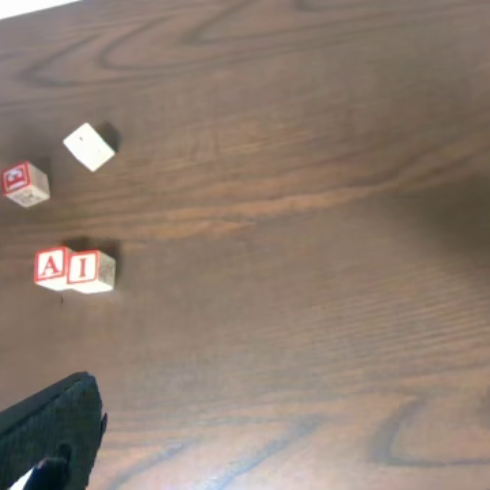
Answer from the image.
<question>Would taping a card over the left half of the image leave the cube at (91,264) mostly uncovered?</question>
<answer>no</answer>
<question>Scanning the camera image from right to left, does the plain pale block at (86,143) show up later than the gripper?</question>
<answer>yes</answer>
<question>If this photo were flipped top to bottom, which half would the cube at (91,264) appear in, right or left?</question>
<answer>left</answer>
